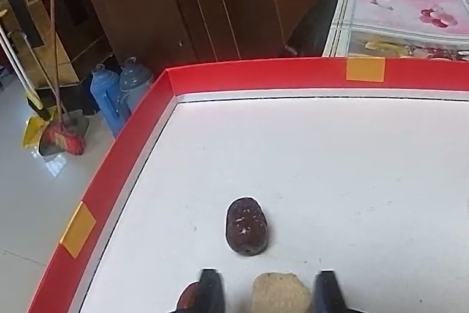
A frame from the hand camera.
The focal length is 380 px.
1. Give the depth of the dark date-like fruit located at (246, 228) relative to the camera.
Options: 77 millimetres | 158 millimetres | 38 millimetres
158 millimetres
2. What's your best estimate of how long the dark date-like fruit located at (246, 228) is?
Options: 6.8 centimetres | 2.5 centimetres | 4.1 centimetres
2.5 centimetres
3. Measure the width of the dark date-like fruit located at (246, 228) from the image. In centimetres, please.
1.8 centimetres
